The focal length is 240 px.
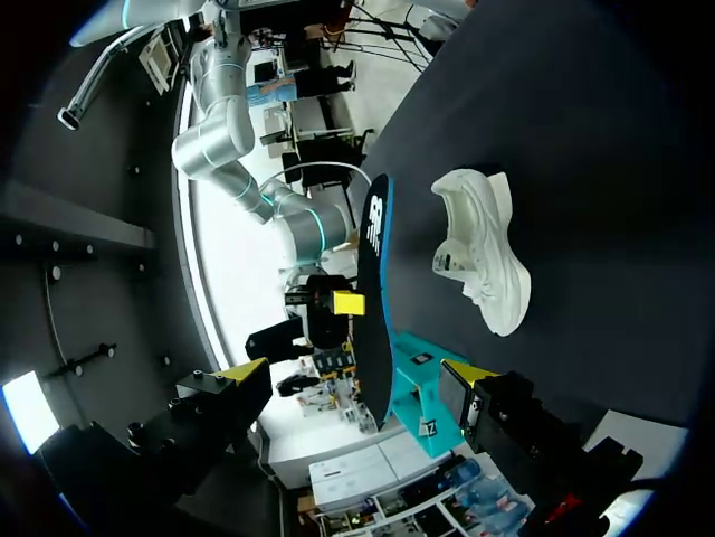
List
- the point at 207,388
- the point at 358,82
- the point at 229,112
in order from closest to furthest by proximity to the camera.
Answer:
1. the point at 207,388
2. the point at 229,112
3. the point at 358,82

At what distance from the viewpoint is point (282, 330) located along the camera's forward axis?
2.271m

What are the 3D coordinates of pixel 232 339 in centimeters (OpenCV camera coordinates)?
(-177.3, 94.4, 299.8)

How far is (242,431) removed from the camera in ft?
0.225

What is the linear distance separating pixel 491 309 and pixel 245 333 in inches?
131.27

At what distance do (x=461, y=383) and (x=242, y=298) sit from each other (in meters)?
3.359

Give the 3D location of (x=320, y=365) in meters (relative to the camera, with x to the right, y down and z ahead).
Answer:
(-0.458, 1.173, 2.867)

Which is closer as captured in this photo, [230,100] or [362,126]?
[230,100]

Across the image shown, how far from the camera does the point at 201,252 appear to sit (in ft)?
9.371

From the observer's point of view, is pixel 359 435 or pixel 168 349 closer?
pixel 168 349

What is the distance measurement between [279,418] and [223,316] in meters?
1.868

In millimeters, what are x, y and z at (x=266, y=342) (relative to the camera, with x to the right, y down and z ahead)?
(-891, 686, 2176)

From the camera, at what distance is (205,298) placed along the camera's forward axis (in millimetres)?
2733

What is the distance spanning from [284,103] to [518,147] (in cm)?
394.5

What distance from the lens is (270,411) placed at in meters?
3.129

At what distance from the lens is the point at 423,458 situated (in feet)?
7.454

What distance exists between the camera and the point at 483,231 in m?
0.295

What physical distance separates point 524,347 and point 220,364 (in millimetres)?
3251

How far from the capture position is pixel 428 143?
45.5 centimetres

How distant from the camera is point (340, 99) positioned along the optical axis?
273.2cm

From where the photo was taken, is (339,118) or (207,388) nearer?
(207,388)

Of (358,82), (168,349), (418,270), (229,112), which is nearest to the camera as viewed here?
(229,112)

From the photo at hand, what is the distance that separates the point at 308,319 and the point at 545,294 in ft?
1.216
